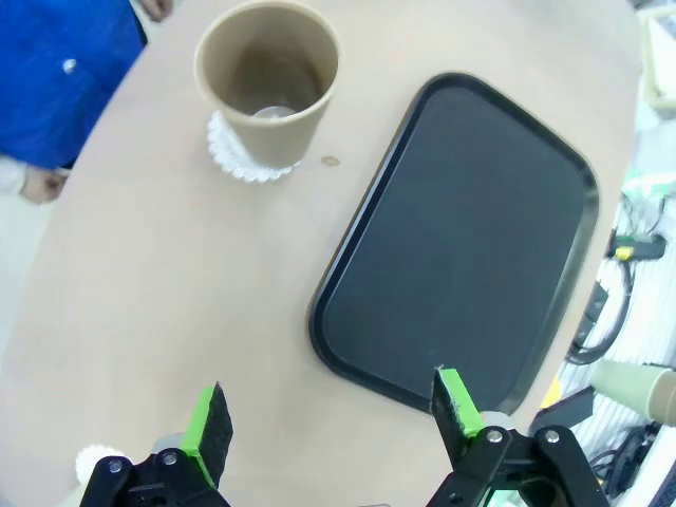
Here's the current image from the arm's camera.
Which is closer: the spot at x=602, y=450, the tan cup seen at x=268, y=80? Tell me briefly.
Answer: The tan cup seen at x=268, y=80 is in front.
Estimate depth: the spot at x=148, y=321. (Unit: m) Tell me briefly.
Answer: Depth: 0.336m.
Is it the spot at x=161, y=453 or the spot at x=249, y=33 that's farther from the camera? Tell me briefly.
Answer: The spot at x=249, y=33 is further away.
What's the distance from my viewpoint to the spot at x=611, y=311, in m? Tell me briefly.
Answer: About 0.577m.
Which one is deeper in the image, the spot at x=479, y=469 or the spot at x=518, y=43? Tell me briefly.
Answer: The spot at x=518, y=43 sits farther back.
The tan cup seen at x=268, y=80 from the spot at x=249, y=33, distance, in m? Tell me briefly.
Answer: Around 0.074m.
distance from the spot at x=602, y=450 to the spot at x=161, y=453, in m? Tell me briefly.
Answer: ~0.858m
